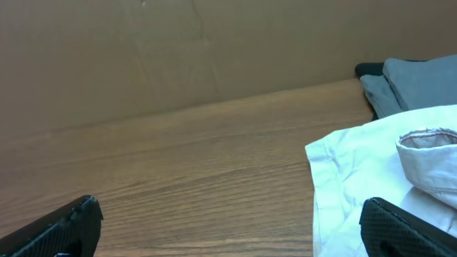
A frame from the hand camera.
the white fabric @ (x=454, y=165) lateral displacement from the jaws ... Right by 16.9 cm
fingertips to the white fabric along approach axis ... 10.2 cm
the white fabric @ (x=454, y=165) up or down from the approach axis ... Down
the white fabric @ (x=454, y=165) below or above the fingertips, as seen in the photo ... Above
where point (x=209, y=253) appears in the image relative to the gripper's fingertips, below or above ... Below
